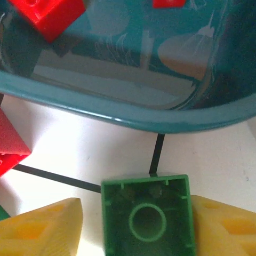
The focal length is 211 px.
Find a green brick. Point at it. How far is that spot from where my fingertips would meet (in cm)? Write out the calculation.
Where the fingertips would meet: at (131, 207), depth: about 9.3 cm
Green brick: at (147, 220), depth: about 8.4 cm
Forward = object depth - fingertip depth = 8.4 - 9.3 = -0.9 cm
Right of the fingertips: about 0.6 cm
Down from the fingertips: about 0.2 cm
Distance = sqrt(forward^2 + right^2 + down^2) = sqrt((-0.9)^2 + 0.6^2 + 0.2^2) = 1.1 cm
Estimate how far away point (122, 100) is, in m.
0.12
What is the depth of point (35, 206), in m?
0.12
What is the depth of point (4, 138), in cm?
10.3
